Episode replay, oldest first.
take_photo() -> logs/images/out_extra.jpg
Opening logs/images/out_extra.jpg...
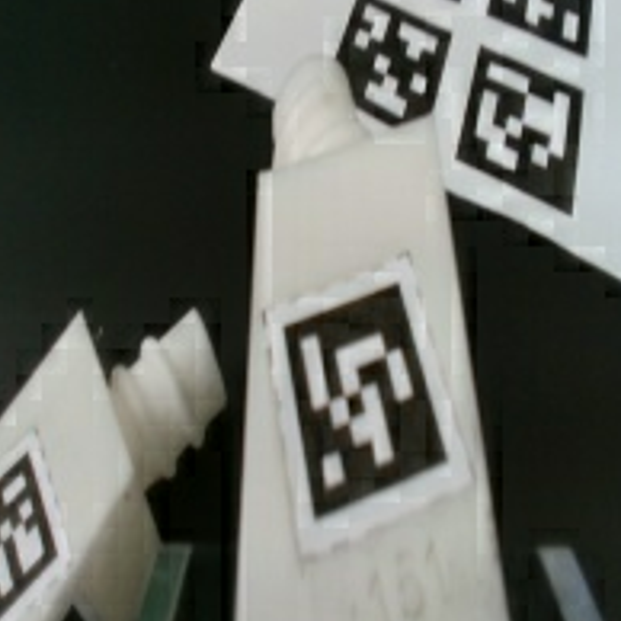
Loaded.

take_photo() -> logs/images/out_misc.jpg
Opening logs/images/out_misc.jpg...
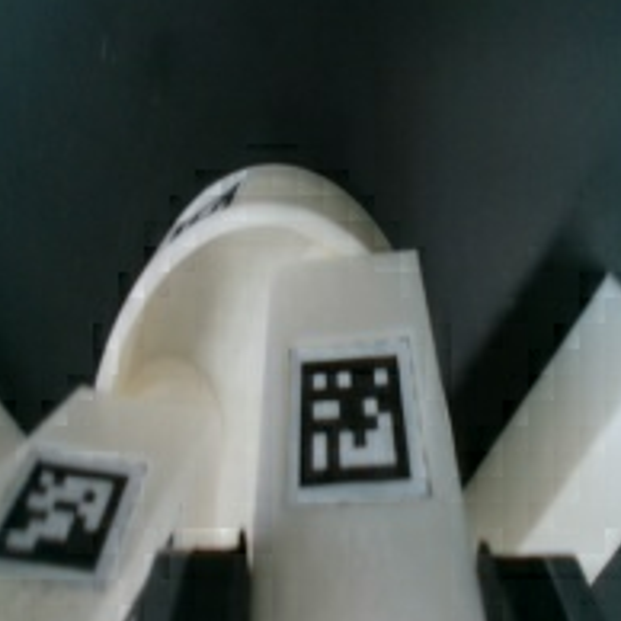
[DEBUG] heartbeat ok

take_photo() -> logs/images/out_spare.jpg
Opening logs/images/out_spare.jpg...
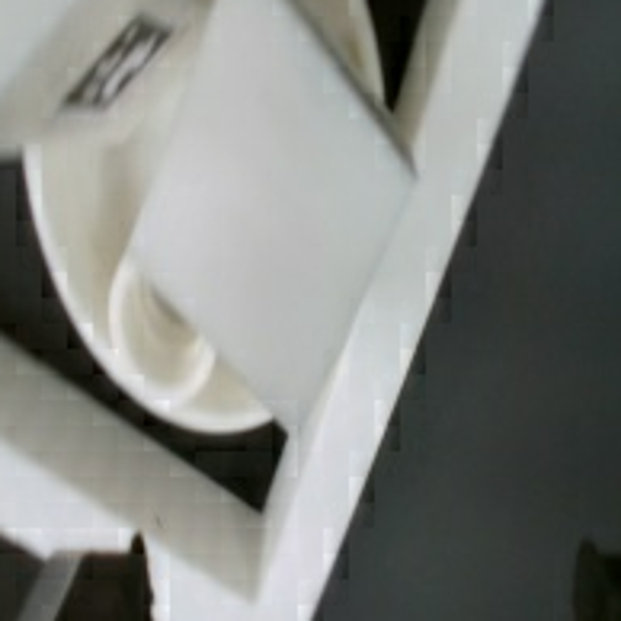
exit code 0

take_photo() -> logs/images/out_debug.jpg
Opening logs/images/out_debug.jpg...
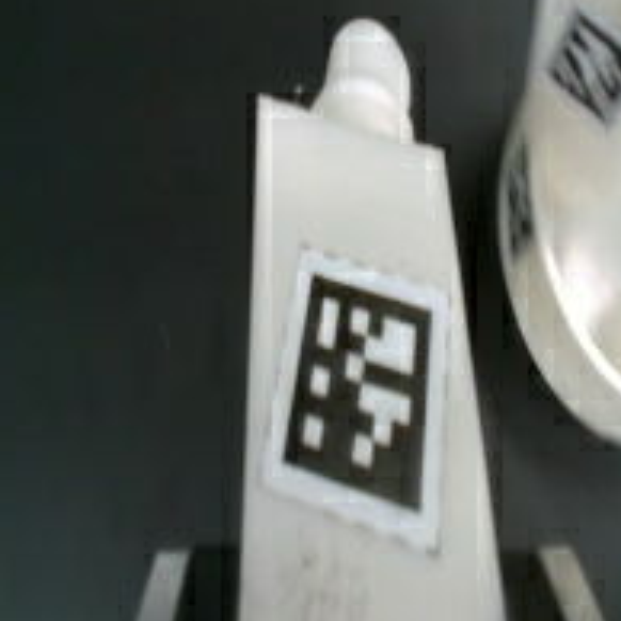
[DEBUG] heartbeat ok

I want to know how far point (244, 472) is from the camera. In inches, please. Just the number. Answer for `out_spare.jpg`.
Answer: 8.2
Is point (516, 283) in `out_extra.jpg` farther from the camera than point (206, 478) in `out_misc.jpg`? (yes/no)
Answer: Yes
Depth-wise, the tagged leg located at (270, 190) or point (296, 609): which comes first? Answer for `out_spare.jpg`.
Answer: tagged leg located at (270, 190)
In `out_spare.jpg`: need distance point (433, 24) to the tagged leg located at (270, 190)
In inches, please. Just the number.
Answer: 3.6
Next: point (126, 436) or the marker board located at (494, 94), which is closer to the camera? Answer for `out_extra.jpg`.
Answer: point (126, 436)
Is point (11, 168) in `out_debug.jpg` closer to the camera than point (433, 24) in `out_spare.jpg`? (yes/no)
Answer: No
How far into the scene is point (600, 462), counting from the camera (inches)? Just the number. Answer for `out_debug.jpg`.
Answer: 7.4
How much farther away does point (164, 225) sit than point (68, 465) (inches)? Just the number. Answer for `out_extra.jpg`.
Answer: 2.8
